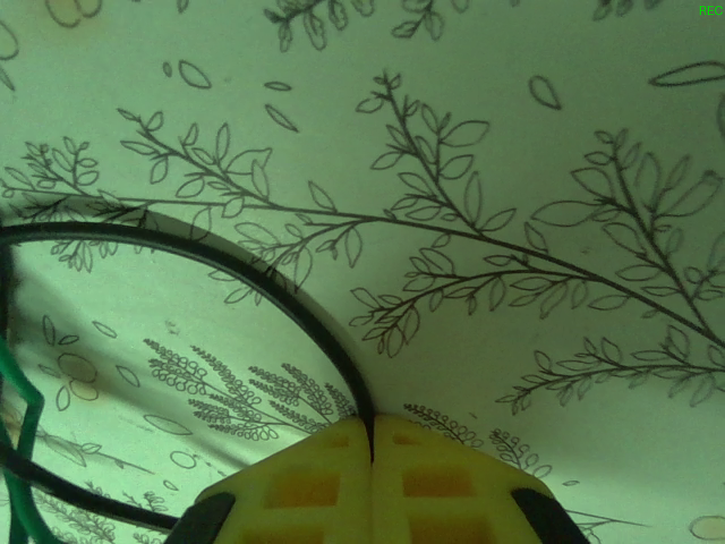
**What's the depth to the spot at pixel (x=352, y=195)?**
The spot at pixel (x=352, y=195) appears at a camera distance of 70 mm.

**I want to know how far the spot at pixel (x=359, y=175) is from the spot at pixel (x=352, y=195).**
The spot at pixel (x=359, y=175) and the spot at pixel (x=352, y=195) sit about 3 mm from each other.

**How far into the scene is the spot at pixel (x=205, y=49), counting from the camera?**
The camera's distance to the spot at pixel (x=205, y=49) comes out to 63 mm.

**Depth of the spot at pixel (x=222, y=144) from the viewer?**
The distance from the camera to the spot at pixel (x=222, y=144) is 69 mm.

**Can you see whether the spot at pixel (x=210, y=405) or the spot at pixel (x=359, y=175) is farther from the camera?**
For the spot at pixel (x=210, y=405) versus the spot at pixel (x=359, y=175), the deeper object is the spot at pixel (x=210, y=405).

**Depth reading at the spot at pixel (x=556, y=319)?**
Along the camera's viewing axis, the spot at pixel (x=556, y=319) is 75 mm out.

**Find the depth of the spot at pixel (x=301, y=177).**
The photo places the spot at pixel (x=301, y=177) at a depth of 69 mm.

